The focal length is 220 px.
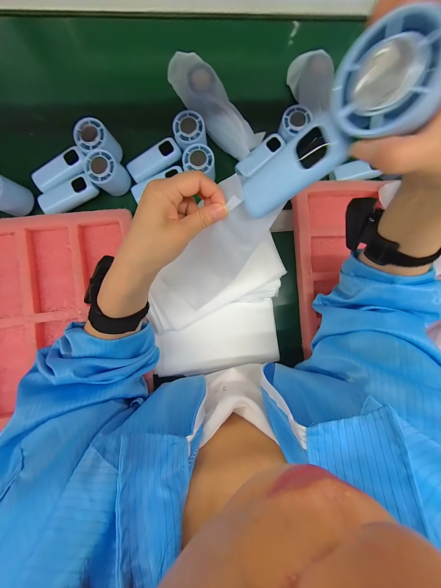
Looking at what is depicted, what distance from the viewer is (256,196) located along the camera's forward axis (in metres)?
0.221

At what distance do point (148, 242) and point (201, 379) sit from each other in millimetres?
227

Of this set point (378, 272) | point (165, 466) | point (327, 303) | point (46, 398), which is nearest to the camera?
point (165, 466)

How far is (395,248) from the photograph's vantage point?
9.83 inches

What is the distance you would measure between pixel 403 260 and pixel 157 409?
336 mm

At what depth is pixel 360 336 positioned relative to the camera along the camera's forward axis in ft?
0.891

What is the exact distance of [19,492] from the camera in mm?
172

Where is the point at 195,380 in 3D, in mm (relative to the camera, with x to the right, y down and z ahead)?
(-38, 132, 333)

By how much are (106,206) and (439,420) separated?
0.523m

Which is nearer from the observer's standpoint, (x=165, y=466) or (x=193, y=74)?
(x=165, y=466)

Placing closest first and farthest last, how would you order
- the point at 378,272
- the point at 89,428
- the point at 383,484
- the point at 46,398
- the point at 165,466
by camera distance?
the point at 383,484, the point at 165,466, the point at 89,428, the point at 46,398, the point at 378,272

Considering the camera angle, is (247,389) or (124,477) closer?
(124,477)

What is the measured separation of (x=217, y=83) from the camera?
0.370 metres

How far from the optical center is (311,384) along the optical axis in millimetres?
248

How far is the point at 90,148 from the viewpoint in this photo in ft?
1.150

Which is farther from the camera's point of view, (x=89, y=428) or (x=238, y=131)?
(x=238, y=131)

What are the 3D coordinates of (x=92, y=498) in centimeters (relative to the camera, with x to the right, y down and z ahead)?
(-9.5, 15.2, 16.2)

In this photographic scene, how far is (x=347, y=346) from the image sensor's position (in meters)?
0.272

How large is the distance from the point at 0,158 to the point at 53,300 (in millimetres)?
805

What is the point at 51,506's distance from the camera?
0.526 feet

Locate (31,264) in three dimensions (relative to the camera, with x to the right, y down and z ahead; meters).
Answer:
(-0.307, -0.047, 0.355)

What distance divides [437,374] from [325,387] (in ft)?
0.351

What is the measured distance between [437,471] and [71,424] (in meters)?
0.299
